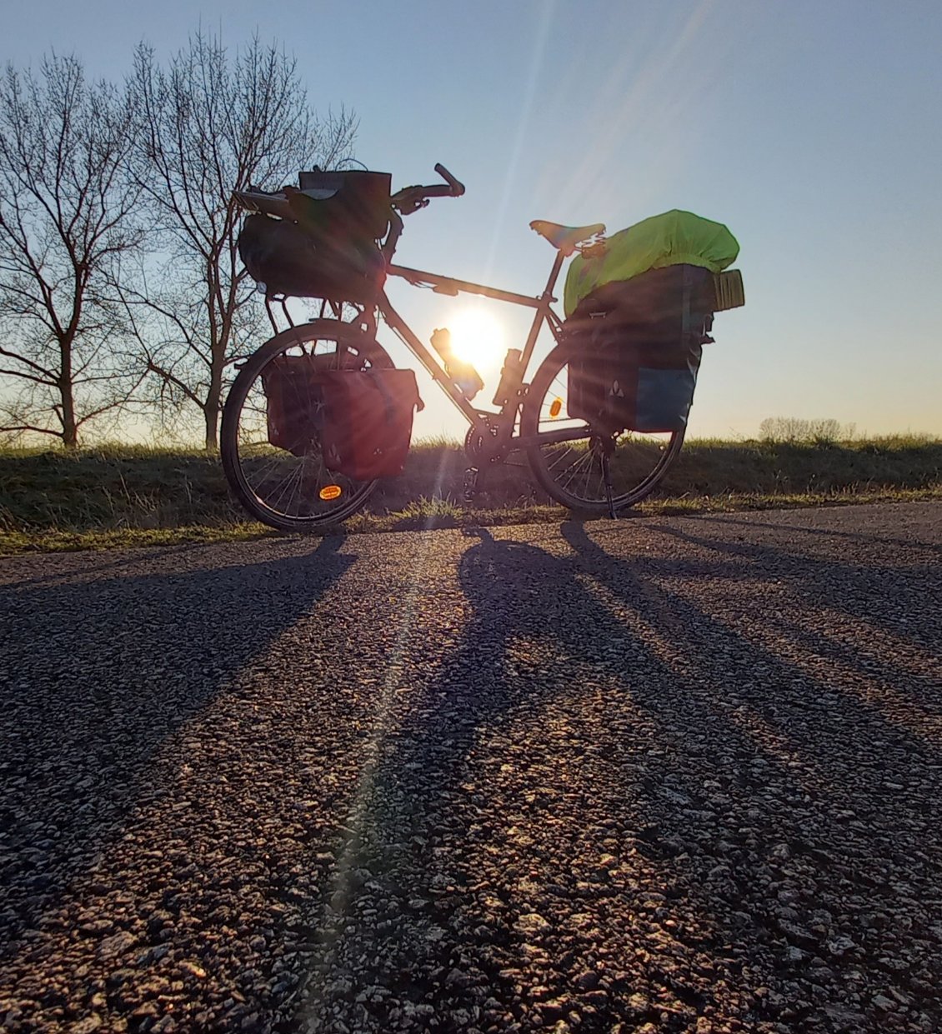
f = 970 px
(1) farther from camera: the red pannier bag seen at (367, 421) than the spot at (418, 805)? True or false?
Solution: true
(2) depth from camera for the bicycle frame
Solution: 3.52 m
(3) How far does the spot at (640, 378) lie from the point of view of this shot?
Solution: 3.30 m
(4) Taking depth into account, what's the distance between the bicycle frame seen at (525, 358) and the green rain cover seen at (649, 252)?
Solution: 0.60 m
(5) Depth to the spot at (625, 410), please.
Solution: 3.35 m
